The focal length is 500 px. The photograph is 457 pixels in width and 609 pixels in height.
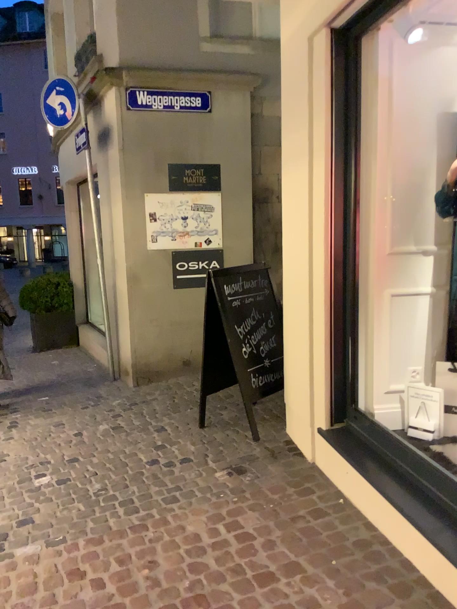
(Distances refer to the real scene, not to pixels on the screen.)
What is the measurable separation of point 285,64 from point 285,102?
212 mm

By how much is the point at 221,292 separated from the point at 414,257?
1376 millimetres

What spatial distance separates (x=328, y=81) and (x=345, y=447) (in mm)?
2018

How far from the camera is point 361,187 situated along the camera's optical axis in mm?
2781

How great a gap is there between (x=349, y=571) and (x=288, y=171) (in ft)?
6.81

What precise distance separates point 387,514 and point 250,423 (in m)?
1.38

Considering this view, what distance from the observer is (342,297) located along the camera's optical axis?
2.89 meters

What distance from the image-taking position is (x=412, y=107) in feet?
8.92

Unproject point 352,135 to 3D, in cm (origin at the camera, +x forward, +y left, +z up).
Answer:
(275, -68, 89)

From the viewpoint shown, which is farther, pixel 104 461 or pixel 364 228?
pixel 104 461

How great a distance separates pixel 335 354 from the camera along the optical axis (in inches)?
116

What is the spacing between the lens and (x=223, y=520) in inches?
100

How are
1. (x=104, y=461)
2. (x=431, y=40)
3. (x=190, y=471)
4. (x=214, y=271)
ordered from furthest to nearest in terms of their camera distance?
(x=214, y=271) → (x=104, y=461) → (x=190, y=471) → (x=431, y=40)

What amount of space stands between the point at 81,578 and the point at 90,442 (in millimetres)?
1593

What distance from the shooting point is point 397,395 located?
286 cm

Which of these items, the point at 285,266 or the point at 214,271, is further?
the point at 214,271

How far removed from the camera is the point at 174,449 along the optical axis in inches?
137

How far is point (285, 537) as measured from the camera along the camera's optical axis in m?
2.35

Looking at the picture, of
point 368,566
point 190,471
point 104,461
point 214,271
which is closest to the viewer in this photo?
point 368,566

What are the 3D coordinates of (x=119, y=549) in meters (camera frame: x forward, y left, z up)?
(2.37, 0.51, -1.19)

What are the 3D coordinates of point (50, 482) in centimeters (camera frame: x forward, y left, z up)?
(312, 110, -115)

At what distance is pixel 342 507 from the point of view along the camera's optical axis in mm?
2578

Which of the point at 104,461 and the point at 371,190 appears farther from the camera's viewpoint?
the point at 104,461
